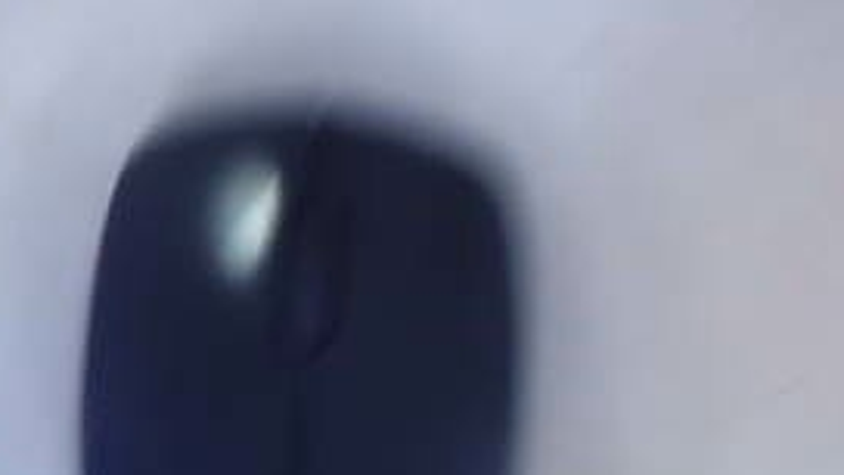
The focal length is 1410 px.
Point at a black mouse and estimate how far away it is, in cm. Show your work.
Location: (302, 336)
Edges: (85, 417), (513, 441)
Apparent size = √((513 − 85)² + (441 − 417)²) = 429 px
Real size ≈ 6.3 cm
Depth = focal length × real size / apparent size = 1410 × 6.3 / 429 = 20.7 cm
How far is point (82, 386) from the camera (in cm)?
20.9
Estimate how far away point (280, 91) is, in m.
0.220
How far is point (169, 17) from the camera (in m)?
0.219
